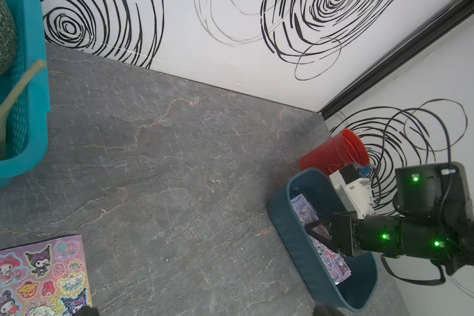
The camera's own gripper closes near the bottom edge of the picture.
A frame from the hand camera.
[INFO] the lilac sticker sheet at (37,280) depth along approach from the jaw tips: 11.2 cm
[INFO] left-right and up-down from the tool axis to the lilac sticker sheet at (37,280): Left: 17.7 cm, then down: 10.6 cm
